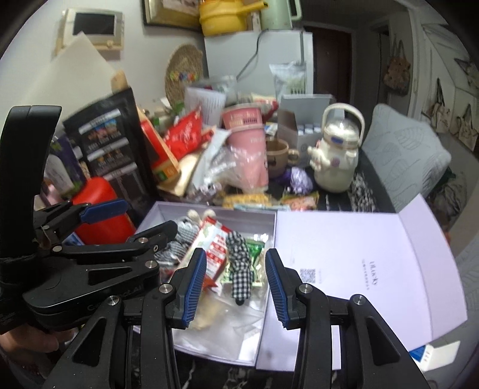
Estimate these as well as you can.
is a 0.05 metres opening between the fingers too small for the checked scrunchie?
Options: No | Yes
-> No
what's the camera-frame offset from the checked scrunchie at pixel (241, 266) to the long red sachet at pixel (215, 248) (left/right, up/down, forward/back)?
Options: 0.036 metres to the right, then 0.012 metres up, then 0.047 metres forward | 0.036 metres to the left, then 0.012 metres up, then 0.047 metres forward
-> 0.036 metres to the left, then 0.012 metres up, then 0.047 metres forward
